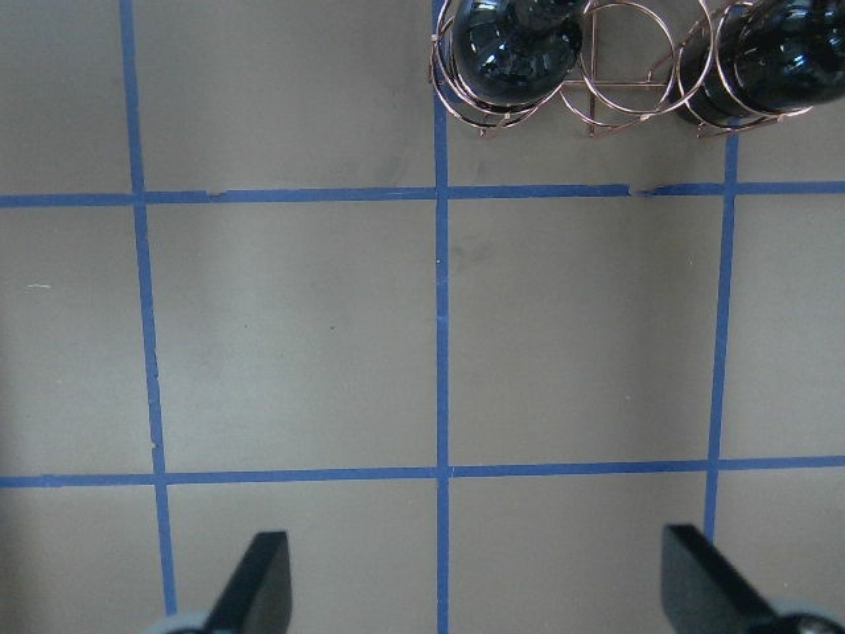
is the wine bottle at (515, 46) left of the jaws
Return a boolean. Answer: False
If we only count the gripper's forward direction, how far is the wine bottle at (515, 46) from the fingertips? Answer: Approx. 0.164m.
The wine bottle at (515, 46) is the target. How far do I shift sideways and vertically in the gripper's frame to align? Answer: Right 0.033m / up 0.180m.
